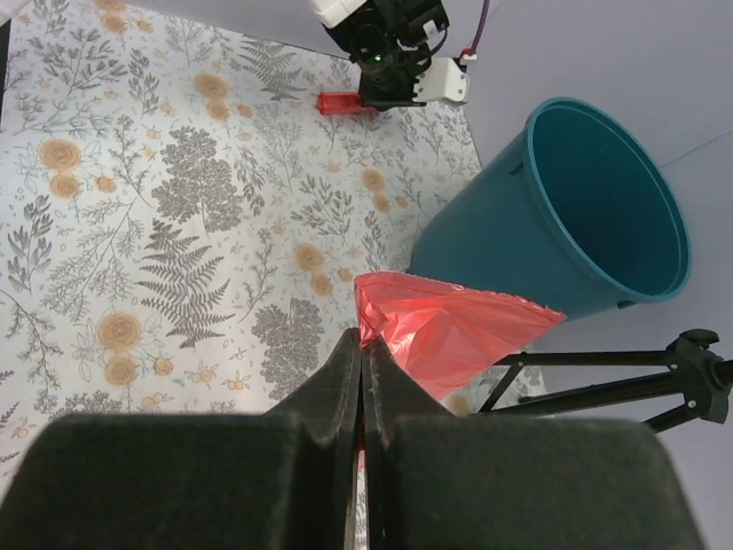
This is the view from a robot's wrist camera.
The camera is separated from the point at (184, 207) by 542 millimeters.
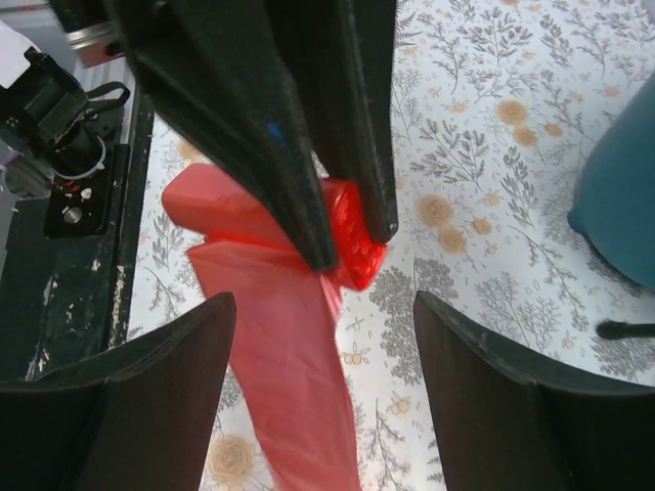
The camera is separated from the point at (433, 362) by 127 millimeters.
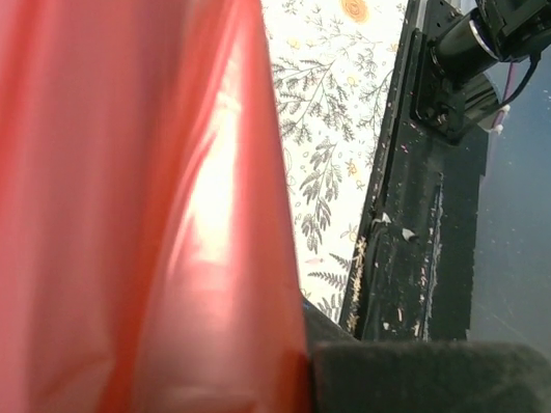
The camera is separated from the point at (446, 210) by 417 millimeters.
